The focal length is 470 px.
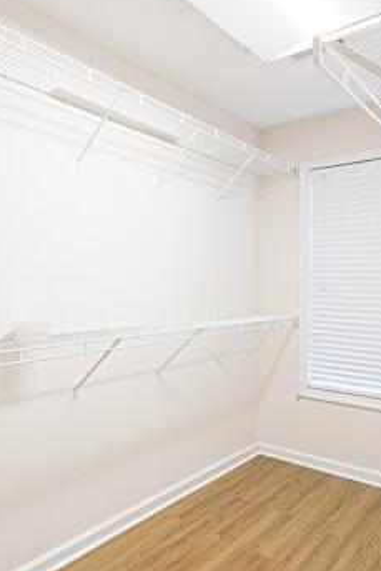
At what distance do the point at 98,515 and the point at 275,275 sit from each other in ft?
6.45

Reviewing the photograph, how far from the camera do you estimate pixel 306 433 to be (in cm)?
325

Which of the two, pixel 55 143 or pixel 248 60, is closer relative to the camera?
pixel 55 143

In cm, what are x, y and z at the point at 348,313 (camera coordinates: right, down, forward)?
(100, 18, 315)

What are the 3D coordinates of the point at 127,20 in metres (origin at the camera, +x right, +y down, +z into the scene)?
(-0.27, -1.12, 1.97)

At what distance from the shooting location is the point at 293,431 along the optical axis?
3.31 meters

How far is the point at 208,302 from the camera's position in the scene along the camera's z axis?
9.55ft

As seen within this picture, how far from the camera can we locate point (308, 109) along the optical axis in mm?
3057

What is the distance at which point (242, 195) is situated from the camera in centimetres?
327

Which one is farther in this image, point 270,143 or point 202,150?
point 270,143

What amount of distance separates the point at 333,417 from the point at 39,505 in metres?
2.00

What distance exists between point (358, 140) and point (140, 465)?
92.6 inches

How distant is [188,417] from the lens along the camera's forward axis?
9.08 ft

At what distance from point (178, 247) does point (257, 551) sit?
1564mm

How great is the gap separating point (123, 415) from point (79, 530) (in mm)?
547

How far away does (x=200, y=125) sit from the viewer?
2387 mm

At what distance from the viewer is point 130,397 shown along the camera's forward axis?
2.35 metres

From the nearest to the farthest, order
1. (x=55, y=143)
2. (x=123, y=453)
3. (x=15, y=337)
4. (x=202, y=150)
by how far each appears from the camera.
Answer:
(x=15, y=337) → (x=55, y=143) → (x=123, y=453) → (x=202, y=150)

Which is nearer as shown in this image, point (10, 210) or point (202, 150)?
point (10, 210)

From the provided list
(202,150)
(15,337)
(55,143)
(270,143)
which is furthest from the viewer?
(270,143)

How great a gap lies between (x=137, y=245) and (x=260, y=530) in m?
1.56

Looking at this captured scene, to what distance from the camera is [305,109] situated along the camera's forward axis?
305cm

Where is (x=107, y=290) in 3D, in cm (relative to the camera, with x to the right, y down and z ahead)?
(-40, 2, 219)
